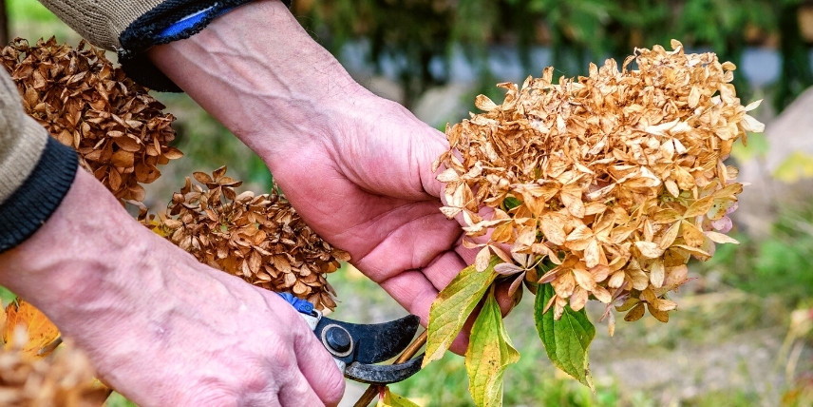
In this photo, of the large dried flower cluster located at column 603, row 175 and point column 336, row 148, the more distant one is point column 336, row 148.
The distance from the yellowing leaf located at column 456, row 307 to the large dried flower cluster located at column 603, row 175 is 11.6 centimeters.
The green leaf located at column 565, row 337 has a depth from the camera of 72.0 centimeters.
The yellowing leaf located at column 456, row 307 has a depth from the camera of 71.3 centimeters.
